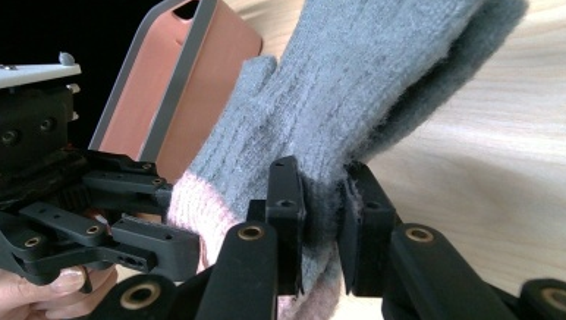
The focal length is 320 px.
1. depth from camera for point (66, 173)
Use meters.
0.175
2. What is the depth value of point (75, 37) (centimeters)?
88.7
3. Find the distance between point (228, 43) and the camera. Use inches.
13.3
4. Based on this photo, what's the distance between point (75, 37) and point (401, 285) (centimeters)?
108.6
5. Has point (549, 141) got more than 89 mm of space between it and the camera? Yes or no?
Yes.
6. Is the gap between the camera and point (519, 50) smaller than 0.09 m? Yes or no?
No.
